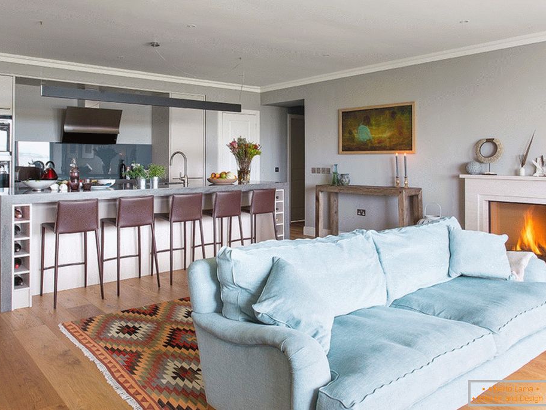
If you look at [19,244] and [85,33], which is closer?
[19,244]

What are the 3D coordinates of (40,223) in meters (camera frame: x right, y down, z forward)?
(-2.17, 0.18, 4.56)

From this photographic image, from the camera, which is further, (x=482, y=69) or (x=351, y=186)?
(x=351, y=186)

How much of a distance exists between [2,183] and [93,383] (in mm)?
4439

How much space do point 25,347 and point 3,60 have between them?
4.35m

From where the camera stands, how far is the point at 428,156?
645 cm

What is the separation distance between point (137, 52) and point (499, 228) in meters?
4.85

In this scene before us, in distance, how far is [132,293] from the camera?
462 cm

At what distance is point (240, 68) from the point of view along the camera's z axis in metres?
7.02

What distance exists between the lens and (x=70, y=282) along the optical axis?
4.78 m

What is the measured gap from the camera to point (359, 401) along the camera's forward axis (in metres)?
1.72

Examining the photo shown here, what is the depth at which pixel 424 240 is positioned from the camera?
10.4 feet

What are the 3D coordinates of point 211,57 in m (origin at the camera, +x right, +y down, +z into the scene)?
(-0.78, -1.89, 6.28)

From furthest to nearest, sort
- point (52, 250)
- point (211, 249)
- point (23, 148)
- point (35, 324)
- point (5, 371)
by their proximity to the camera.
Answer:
point (23, 148) > point (211, 249) > point (52, 250) > point (35, 324) > point (5, 371)

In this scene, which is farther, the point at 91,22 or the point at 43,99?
the point at 43,99

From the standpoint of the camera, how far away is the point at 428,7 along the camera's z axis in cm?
437

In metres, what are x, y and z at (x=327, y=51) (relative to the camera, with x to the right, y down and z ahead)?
(0.66, -1.88, 6.01)

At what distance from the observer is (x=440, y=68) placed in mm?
6231

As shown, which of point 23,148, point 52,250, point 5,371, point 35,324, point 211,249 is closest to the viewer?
point 5,371

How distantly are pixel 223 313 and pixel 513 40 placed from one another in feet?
16.1

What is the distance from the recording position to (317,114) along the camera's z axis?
7.85m

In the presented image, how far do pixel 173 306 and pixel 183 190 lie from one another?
1418 mm

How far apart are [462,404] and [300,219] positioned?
7.76 m
